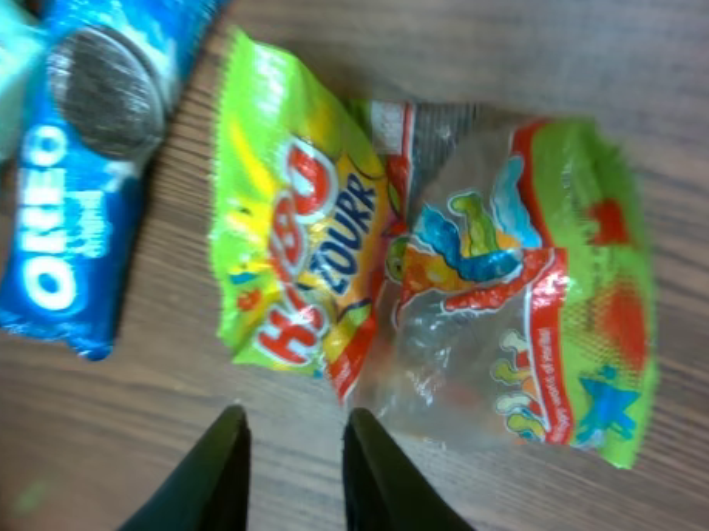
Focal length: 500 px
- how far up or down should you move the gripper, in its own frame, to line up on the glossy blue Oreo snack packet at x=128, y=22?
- 7.2 cm up
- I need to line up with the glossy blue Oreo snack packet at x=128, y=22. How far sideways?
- 5.8 cm left
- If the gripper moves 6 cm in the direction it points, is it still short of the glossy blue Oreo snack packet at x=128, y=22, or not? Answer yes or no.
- yes
